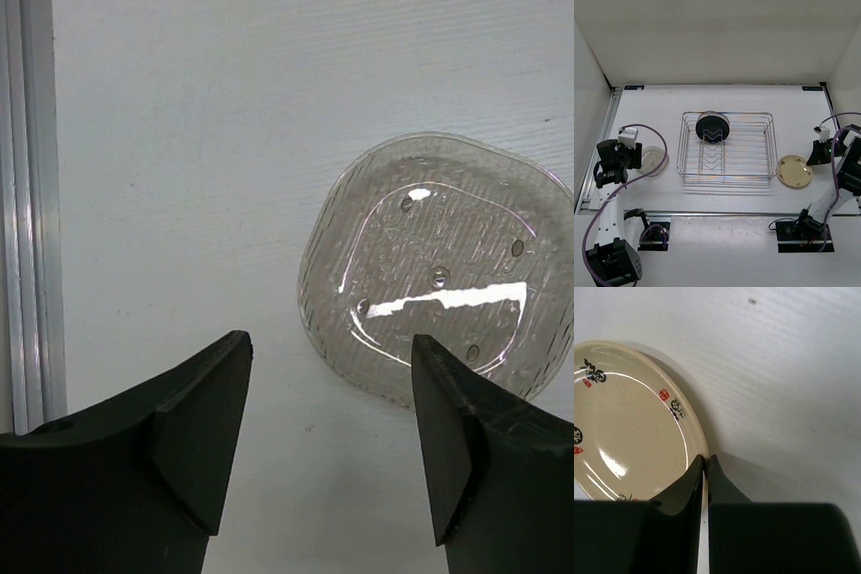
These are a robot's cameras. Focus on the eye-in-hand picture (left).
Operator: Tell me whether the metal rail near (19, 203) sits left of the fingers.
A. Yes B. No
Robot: A. Yes
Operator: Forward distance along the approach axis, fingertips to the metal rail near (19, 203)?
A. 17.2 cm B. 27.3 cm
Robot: A. 17.2 cm
